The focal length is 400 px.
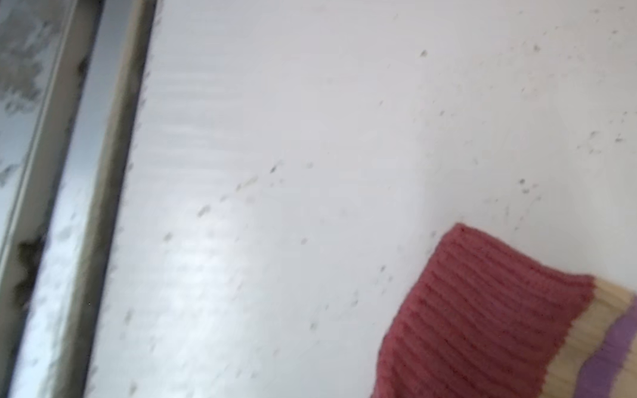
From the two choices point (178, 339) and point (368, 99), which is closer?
point (178, 339)

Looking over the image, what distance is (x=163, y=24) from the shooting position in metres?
0.148

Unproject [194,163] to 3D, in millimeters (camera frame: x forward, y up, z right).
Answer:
(128, 10, -35)

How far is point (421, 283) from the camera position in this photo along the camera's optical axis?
0.108 m

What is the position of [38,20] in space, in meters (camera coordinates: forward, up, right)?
(0.145, 0.052, -0.085)

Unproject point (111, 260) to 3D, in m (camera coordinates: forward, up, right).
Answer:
(0.119, -0.016, -0.054)

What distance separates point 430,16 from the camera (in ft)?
0.475

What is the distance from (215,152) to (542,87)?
4.43 inches

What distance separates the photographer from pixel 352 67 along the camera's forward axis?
138mm

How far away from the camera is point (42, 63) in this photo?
0.139 m

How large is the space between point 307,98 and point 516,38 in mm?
81

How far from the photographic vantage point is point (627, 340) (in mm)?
97

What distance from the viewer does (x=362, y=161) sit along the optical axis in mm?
125

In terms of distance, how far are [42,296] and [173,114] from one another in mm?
57

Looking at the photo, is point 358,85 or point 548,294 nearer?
point 548,294

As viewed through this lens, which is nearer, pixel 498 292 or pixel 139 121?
pixel 498 292

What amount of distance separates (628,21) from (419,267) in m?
0.133

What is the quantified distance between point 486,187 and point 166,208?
95mm

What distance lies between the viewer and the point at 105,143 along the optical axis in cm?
13.0

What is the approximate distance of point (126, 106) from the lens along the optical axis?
0.135 m

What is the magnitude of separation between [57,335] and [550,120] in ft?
0.505
